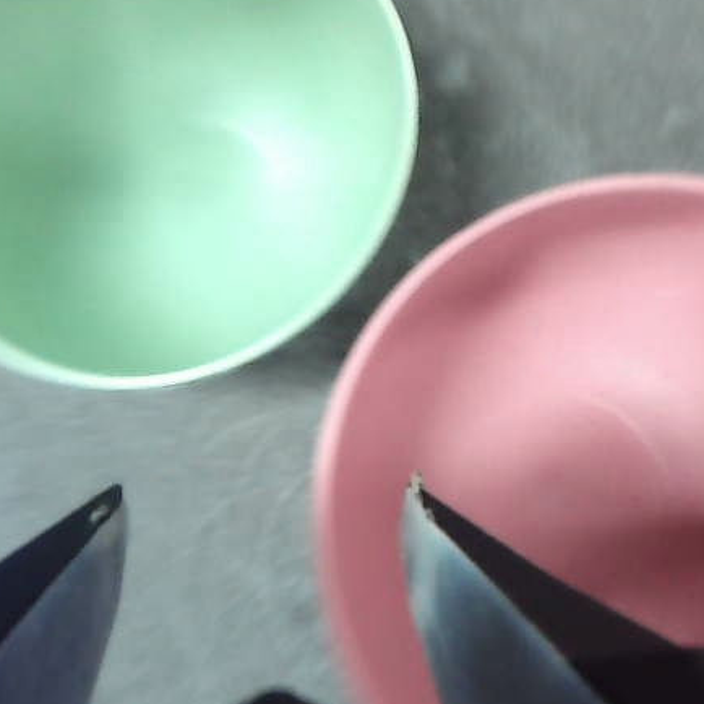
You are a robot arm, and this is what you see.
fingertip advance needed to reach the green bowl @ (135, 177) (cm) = 16.2
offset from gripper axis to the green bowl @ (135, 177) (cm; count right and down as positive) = (-4.8, -3.8)
